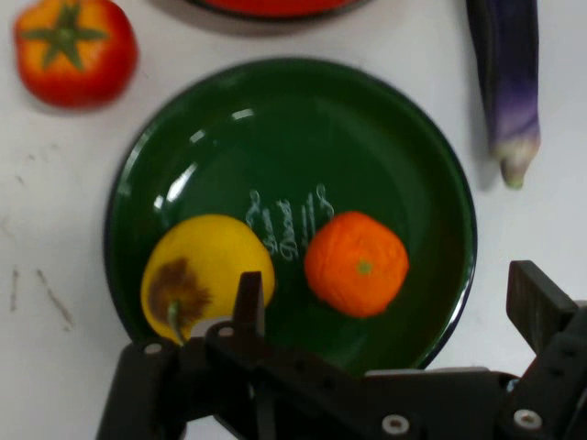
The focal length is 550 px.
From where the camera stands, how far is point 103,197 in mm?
345

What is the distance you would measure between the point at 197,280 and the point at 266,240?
0.079 meters

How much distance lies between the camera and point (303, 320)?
0.346m

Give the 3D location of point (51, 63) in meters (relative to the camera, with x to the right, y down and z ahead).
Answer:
(-0.139, -0.090, 0.322)

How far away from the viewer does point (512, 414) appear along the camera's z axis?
0.312 feet

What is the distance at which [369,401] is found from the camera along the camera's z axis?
0.099 m

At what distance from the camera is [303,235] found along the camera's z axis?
352mm

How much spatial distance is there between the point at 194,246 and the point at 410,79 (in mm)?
177

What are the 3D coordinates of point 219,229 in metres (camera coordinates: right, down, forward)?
(-0.041, 0.006, 0.305)

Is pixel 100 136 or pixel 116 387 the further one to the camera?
pixel 100 136

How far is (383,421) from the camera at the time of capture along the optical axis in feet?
0.305

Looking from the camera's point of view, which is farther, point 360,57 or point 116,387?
point 360,57

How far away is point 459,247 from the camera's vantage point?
0.340 m

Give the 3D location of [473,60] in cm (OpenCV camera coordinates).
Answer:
(11.6, -10.3, 36.1)

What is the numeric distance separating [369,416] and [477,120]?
0.300 meters

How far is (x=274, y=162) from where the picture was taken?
35.6 cm

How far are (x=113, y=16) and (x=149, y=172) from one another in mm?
93

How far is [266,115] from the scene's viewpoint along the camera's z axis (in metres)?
0.357

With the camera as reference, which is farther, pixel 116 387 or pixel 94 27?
pixel 94 27

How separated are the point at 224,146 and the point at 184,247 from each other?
8.9 cm

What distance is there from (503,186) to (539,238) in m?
0.040
